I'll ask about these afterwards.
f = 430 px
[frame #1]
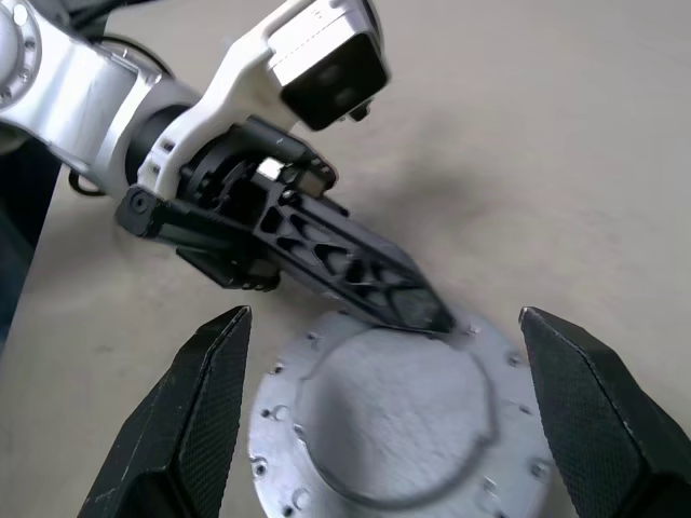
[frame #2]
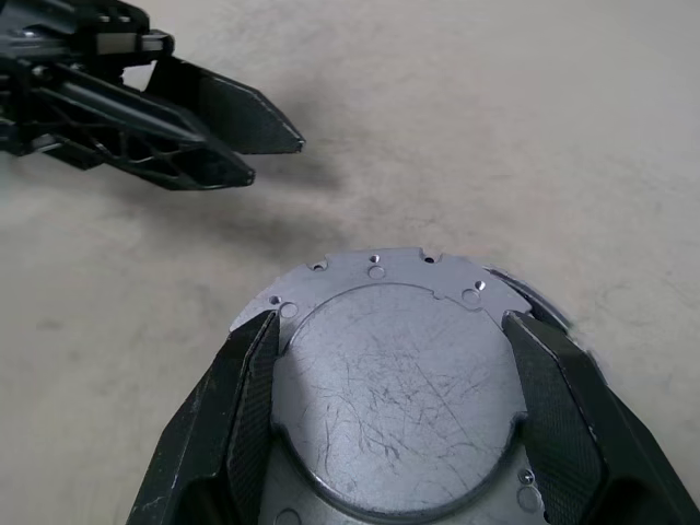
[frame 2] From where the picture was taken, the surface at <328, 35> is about 0.294 metres away.
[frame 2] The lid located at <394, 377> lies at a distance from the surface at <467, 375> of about 0.016 metres.
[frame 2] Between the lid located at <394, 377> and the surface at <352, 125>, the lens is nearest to the lid located at <394, 377>.
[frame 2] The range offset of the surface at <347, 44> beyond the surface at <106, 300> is 0.133 metres.
